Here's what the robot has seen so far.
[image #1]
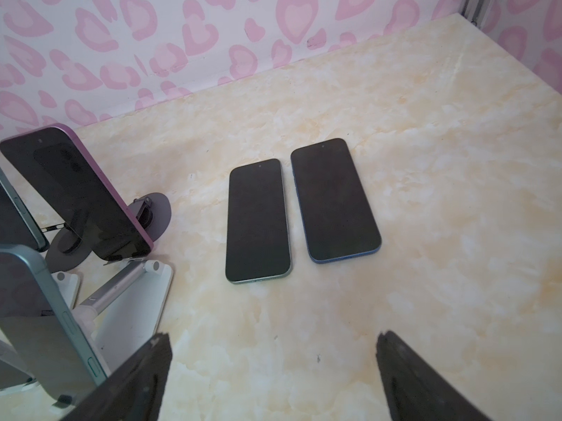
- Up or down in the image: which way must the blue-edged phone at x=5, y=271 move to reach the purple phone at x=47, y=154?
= up
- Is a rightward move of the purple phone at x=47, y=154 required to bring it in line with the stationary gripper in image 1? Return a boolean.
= True
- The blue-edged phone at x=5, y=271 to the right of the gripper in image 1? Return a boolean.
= False
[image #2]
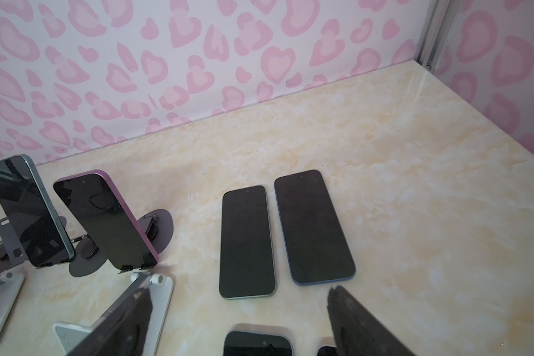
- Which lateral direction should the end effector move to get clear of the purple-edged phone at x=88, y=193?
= right
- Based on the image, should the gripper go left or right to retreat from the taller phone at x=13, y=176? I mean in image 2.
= right
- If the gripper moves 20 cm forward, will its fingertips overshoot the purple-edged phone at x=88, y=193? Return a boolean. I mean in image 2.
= True
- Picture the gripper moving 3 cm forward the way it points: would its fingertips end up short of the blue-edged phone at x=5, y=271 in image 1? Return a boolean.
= True
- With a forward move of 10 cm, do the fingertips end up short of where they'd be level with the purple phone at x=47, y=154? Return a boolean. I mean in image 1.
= True
